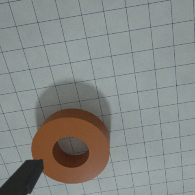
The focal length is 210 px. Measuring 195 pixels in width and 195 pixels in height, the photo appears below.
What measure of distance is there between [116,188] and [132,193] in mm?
19

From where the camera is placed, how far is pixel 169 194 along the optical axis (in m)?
0.221

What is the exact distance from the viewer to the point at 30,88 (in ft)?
0.622

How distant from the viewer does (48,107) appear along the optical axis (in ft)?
0.639

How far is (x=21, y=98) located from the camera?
19.4 centimetres

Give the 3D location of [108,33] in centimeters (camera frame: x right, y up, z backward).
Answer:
(0.9, 5.2, -16.9)

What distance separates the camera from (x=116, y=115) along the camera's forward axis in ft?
0.634

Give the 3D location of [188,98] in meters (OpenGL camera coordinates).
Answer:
(0.082, -0.001, -0.183)

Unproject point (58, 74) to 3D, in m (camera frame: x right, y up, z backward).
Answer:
(-0.032, 0.020, -0.184)

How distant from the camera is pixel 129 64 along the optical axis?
0.579 feet

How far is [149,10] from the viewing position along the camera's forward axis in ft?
0.528

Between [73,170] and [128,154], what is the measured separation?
5.5cm

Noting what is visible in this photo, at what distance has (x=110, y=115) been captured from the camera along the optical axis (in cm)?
19.3

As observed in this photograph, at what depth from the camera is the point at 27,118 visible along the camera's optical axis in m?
0.200

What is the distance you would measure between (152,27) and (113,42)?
34 millimetres

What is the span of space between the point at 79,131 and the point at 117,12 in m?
0.101
